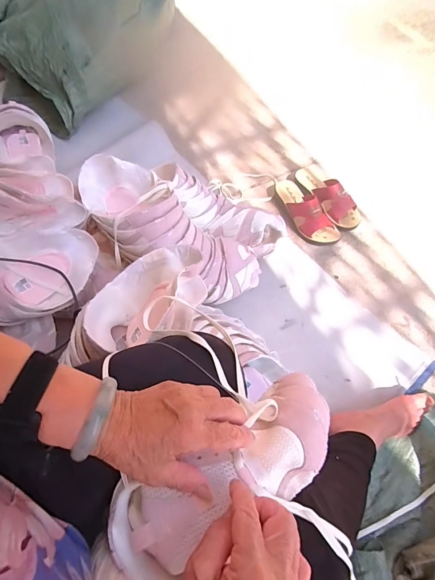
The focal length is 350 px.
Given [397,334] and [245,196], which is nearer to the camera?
[397,334]

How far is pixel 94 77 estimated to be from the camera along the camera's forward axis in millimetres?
969

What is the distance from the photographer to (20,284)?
631 mm

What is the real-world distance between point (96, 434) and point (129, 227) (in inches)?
17.49

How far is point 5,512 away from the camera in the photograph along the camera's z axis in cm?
26.4

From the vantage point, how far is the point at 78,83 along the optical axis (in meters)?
0.972

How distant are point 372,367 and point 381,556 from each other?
0.330m

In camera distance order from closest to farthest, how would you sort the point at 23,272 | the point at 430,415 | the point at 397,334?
the point at 23,272 → the point at 430,415 → the point at 397,334

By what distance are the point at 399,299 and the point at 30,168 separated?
0.859 m

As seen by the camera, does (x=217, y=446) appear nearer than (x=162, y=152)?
Yes

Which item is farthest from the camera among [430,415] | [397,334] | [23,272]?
[397,334]

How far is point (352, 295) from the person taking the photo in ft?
2.731

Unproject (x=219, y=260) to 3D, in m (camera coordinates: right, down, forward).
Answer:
(0.004, -0.061, 0.720)

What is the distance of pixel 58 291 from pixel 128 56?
0.772 metres

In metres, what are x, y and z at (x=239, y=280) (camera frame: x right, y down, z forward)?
(0.047, -0.021, 0.724)

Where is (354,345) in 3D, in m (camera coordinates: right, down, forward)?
(0.304, 0.123, 0.770)

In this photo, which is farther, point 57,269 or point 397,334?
point 397,334

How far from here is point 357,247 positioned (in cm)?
90.3

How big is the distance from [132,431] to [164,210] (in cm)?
45.7

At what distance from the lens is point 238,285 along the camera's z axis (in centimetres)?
72.9

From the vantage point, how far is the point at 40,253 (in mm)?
657

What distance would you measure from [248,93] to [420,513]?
3.991 feet

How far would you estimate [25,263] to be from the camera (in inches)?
24.90
